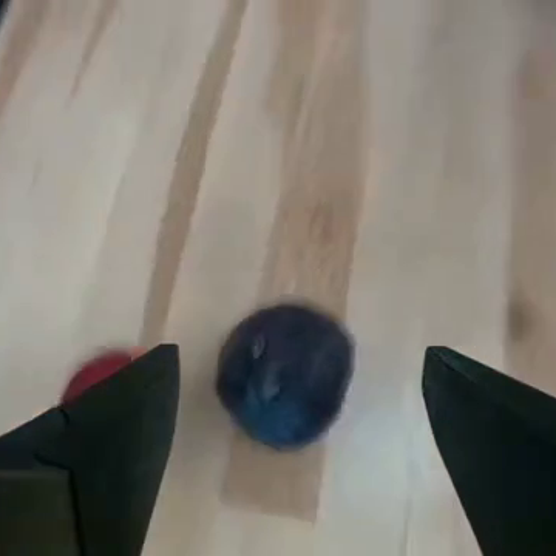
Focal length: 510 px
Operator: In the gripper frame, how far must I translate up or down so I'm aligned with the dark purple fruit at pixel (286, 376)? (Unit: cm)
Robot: Down: 5.0 cm.
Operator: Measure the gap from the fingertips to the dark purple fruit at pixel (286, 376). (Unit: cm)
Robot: 9.3 cm.
